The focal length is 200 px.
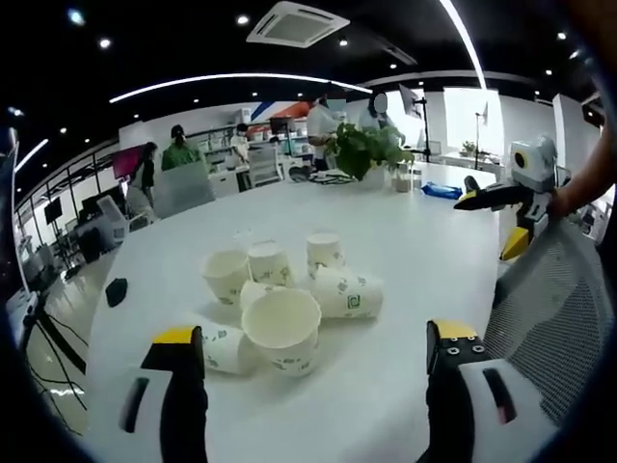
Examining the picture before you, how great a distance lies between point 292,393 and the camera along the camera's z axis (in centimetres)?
16.6

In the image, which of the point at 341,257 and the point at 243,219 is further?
the point at 243,219

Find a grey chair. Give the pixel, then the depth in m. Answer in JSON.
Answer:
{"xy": [183, 188], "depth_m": 1.286}

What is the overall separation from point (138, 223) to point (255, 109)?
16.094 ft

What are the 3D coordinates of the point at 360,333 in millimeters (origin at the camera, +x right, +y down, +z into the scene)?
(60, 131, 234)

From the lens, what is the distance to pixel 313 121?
1530mm

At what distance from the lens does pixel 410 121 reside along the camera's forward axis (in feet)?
6.10

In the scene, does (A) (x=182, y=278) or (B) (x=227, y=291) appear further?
(A) (x=182, y=278)

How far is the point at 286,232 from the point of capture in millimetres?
540

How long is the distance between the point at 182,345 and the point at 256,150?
123.62 inches

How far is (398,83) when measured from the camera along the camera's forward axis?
4190 millimetres

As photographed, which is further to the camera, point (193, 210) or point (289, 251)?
point (193, 210)

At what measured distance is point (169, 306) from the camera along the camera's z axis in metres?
0.29

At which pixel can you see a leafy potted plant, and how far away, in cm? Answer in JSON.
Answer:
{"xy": [367, 149], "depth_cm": 73.3}

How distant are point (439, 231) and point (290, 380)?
1.539 ft

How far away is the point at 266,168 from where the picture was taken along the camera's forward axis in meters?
2.96

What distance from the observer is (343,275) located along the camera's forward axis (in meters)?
0.25

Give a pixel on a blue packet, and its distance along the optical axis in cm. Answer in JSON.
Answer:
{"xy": [442, 191], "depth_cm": 69.2}

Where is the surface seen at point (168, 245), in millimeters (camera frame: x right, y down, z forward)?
(-484, 49, 554)

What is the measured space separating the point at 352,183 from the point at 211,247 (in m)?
0.75
